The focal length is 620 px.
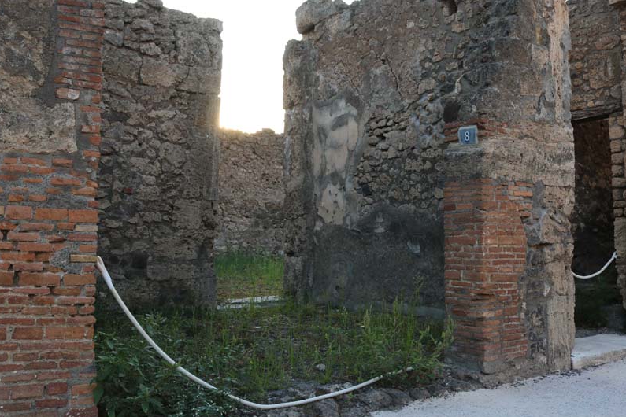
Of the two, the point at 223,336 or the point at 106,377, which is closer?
the point at 106,377

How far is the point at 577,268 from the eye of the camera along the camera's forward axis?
28.1ft

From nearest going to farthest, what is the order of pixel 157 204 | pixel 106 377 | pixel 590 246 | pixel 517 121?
pixel 106 377 < pixel 517 121 < pixel 157 204 < pixel 590 246

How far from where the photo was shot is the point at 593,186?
8.94m

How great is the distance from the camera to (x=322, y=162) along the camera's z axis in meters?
6.83

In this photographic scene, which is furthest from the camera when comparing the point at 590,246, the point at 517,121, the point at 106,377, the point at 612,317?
the point at 590,246

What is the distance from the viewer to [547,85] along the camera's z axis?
503 centimetres

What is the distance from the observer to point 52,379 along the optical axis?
115 inches

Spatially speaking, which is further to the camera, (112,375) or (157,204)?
(157,204)

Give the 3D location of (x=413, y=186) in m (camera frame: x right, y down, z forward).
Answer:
(0.92, -0.21, 5.73)

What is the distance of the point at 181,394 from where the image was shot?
345 centimetres

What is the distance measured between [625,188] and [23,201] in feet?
20.2

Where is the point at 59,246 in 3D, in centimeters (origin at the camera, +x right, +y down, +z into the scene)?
(-124, 19, 299)

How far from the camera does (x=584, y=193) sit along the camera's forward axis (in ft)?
29.4

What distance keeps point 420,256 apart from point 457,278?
0.96 metres

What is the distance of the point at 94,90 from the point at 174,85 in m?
2.78

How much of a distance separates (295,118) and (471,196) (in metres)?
3.21

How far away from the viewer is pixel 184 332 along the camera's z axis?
5053 millimetres

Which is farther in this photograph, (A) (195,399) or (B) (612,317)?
(B) (612,317)

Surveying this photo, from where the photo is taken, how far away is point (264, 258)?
12.2 m

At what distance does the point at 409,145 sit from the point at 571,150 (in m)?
1.39

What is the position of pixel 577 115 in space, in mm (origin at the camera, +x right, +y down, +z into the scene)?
(3101, -1097, 7329)

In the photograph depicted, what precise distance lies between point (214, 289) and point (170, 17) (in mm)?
2684
